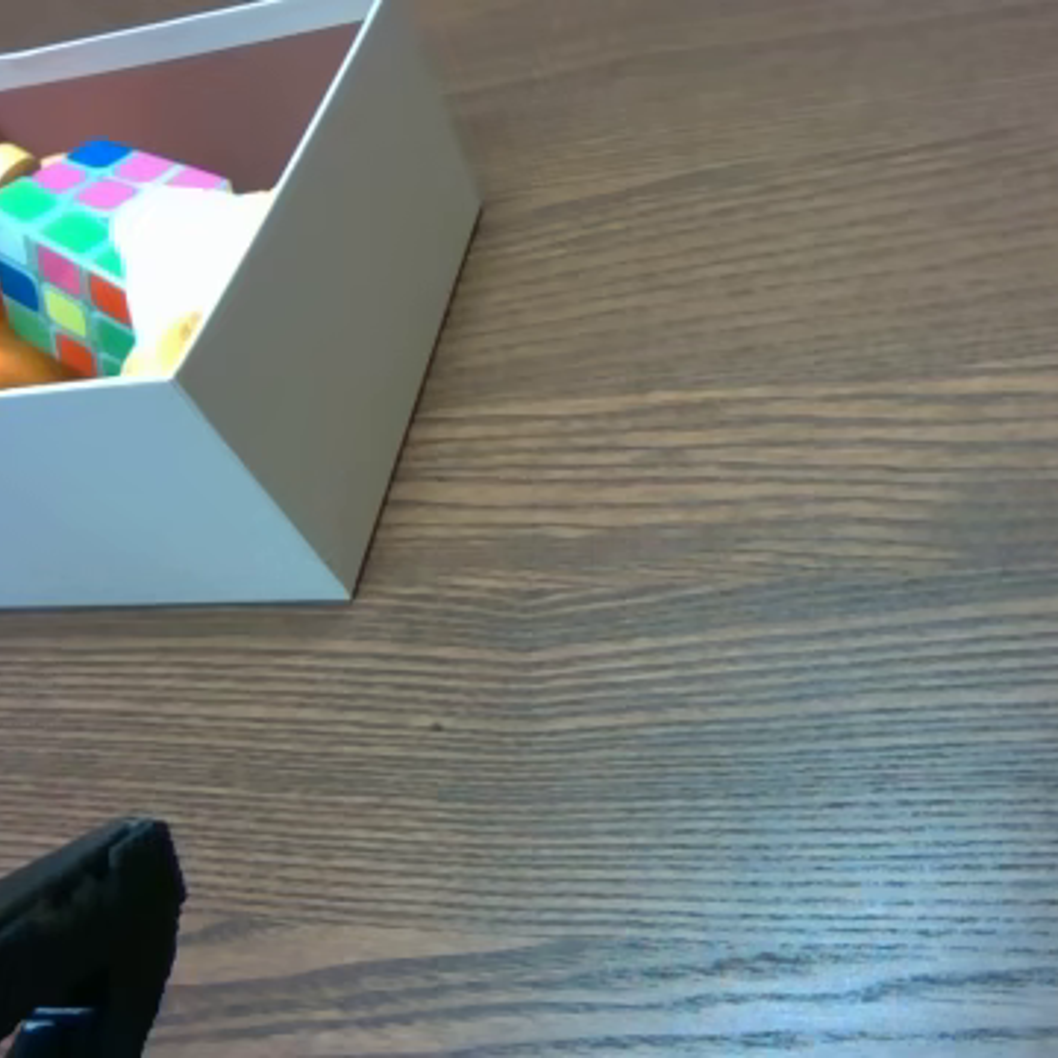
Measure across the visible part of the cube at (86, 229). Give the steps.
Real size ≈ 7.1 cm
Endpoints: (21, 336), (135, 151)
Size in the image = √((135 - 21)² + (336 - 151)²) = 217 px
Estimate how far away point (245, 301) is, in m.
0.23
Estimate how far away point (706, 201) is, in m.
0.35
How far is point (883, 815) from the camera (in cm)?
20.5
